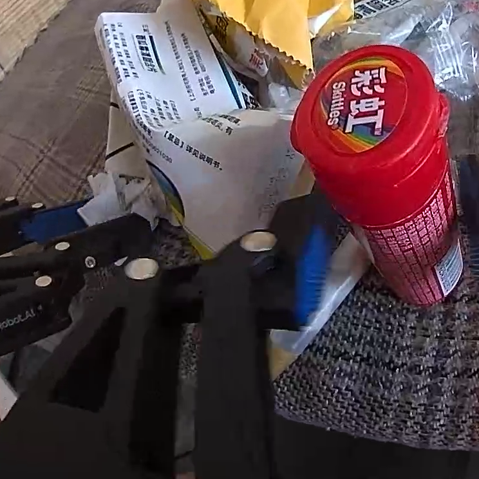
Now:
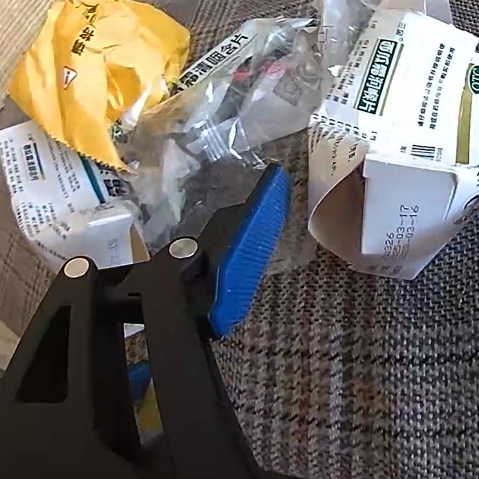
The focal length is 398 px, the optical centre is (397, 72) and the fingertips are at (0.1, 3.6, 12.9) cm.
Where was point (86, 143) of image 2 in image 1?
[278, 31]
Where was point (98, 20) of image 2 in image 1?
out of view
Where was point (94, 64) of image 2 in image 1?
out of view
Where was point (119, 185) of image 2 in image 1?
[257, 103]
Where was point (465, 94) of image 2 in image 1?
out of view
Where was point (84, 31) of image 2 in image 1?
out of view
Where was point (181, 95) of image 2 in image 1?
[365, 21]
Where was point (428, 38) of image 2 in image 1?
out of view
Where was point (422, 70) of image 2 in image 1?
out of view
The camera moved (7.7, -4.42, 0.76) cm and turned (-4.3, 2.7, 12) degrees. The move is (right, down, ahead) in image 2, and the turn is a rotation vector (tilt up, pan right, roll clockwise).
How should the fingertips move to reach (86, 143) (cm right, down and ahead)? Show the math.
Same point in image 1: (278, 31)
Lens distortion: too large to triangulate
Depth by eye ~ 12.6 cm
Right of the camera ~ -12.9 cm
Down from the camera ~ 3.0 cm
Offset = (right, down, depth) - fingertips = (-12.9, 3.0, 12.6) - (0.1, 3.6, 12.9) = (-13.0, -0.6, -0.3) cm
Would the fingertips close on that exact spot? no
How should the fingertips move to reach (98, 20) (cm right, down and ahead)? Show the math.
Same point in image 1: out of view, so can't triangulate
Depth by eye ~ 14.5 cm
Right of the camera ~ -13.8 cm
Down from the camera ~ -2.4 cm
Offset = (right, down, depth) - fingertips = (-13.8, -2.4, 14.5) - (0.1, 3.6, 12.9) = (-13.9, -6.0, 1.6) cm
Would the fingertips close on that exact spot? no
